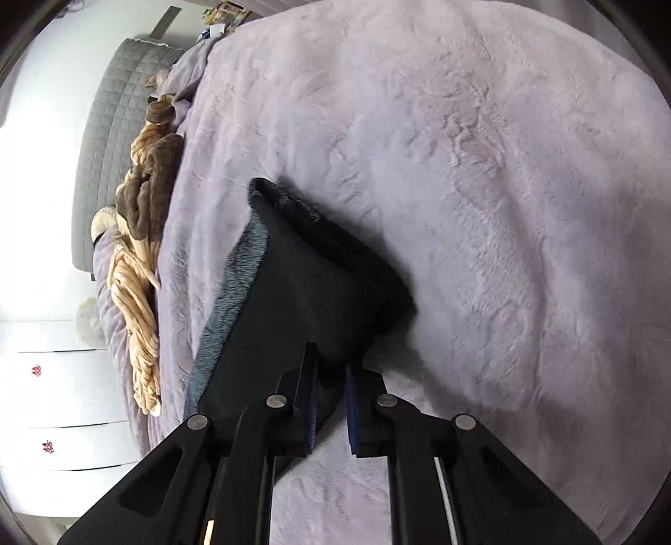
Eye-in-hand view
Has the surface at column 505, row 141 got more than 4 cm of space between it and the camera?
yes
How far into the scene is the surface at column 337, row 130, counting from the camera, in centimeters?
Approximately 14.2 cm.
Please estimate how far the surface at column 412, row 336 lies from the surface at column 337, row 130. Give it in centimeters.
12.9 cm
